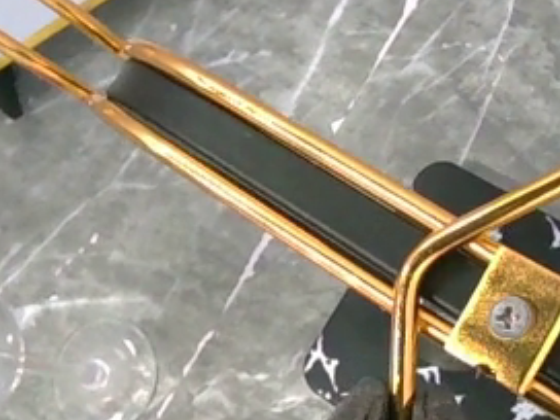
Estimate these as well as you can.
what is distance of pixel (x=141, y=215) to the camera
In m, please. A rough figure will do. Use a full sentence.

Pixel (x=141, y=215) is at a depth of 0.51 m.

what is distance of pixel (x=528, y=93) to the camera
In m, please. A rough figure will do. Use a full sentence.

Pixel (x=528, y=93) is at a depth of 0.43 m.

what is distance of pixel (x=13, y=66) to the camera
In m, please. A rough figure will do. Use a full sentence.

Pixel (x=13, y=66) is at a depth of 0.58 m.

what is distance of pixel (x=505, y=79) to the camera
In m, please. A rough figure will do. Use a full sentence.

Pixel (x=505, y=79) is at a depth of 0.44 m.

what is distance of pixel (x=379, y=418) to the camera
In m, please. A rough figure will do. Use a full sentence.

Pixel (x=379, y=418) is at a depth of 0.12 m.

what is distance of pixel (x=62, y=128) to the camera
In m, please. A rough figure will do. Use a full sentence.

Pixel (x=62, y=128) is at a depth of 0.55 m.

